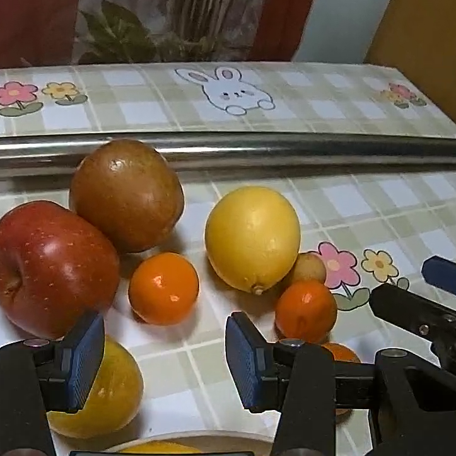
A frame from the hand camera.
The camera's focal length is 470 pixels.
<question>Does the brown round fruit at (126, 193) sit sideways between the red apple at (50, 266) and the image's left edge?</question>
<answer>no</answer>
<question>Going by the picture, should the red apple at (50, 266) be shifted left or right to make it more off-centre?</question>
<answer>left</answer>
<question>A curtain drawn sideways across the camera's view hides the brown round fruit at (126, 193) sooner than the large lemon at (250, 238). Was it drawn from the right or left?</question>
<answer>left</answer>
<question>Reading the scene right to left like a line of text, which comes first, the mandarin at (163, 287) or the large lemon at (250, 238)?</question>
<answer>the large lemon</answer>
